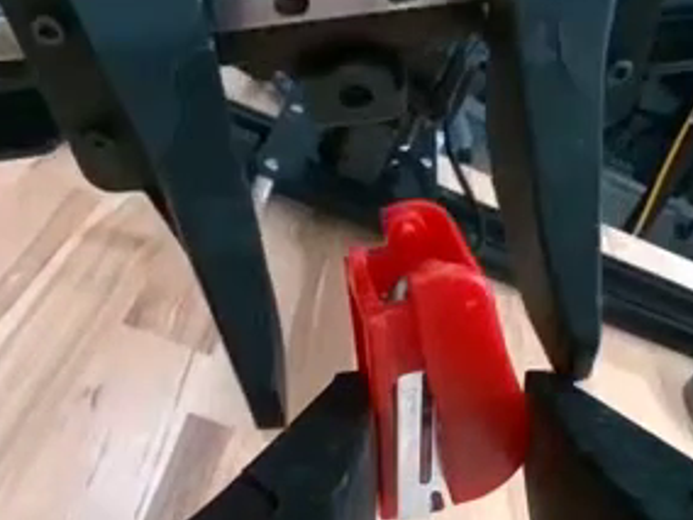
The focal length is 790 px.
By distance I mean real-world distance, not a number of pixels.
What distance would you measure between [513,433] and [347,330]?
33.7cm

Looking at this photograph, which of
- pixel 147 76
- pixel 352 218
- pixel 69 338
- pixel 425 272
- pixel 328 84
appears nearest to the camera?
pixel 425 272

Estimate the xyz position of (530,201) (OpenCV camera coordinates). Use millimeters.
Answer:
(26, -8, 108)

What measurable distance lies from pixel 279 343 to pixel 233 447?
0.242 m

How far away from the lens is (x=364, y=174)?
53.5 centimetres

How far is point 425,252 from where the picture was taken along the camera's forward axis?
9.6cm

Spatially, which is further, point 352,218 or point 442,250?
point 352,218

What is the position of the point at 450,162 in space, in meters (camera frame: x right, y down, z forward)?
(0.084, -0.078, 0.629)

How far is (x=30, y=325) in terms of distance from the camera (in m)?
0.346

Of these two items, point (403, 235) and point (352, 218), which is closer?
point (403, 235)

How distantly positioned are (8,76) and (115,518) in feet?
0.605

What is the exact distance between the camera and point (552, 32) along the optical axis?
0.115 metres

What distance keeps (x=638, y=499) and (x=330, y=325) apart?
14.30 inches

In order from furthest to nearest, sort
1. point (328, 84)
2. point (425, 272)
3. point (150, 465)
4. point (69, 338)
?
point (69, 338) → point (150, 465) → point (328, 84) → point (425, 272)

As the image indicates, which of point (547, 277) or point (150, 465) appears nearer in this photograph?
point (547, 277)

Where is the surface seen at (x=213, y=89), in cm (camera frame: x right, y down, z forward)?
(-1.9, -2.4, 11.5)

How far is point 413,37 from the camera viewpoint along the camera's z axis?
0.148m

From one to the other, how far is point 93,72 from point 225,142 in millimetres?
35

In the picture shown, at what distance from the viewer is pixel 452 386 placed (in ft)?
0.297

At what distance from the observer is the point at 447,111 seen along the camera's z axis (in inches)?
19.71

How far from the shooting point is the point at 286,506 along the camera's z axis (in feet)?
0.224

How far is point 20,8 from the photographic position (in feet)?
0.398

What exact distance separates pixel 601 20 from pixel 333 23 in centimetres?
4.9
